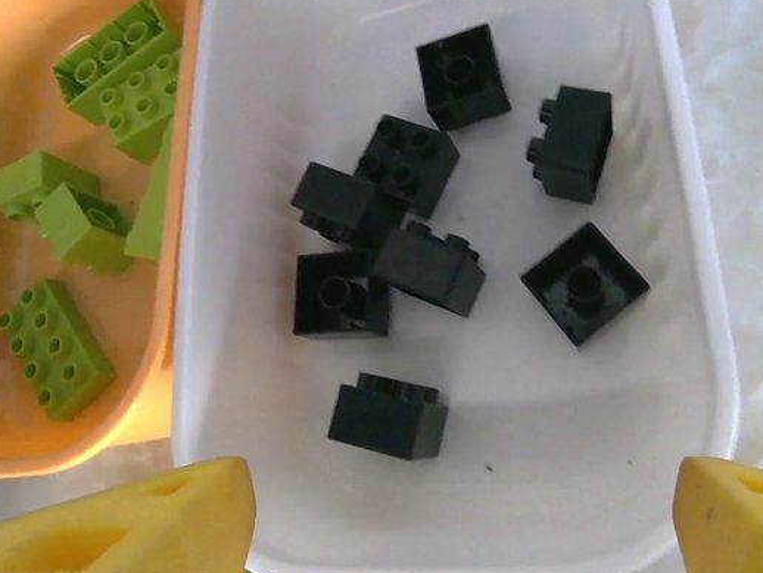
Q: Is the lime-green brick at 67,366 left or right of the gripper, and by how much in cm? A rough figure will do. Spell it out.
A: seventeen centimetres to the left
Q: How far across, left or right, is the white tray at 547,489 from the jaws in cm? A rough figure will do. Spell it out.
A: three centimetres to the right
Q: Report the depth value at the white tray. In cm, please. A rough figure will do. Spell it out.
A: twenty centimetres
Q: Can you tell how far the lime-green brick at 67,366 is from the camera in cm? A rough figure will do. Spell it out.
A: twenty-five centimetres
